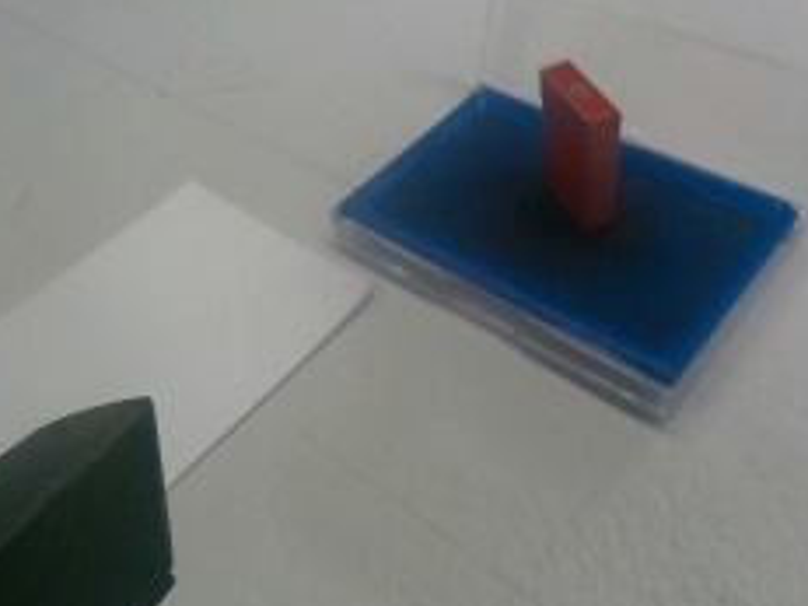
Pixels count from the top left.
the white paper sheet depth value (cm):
26.4
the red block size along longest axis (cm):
4.6
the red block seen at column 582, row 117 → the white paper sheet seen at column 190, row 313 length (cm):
14.7
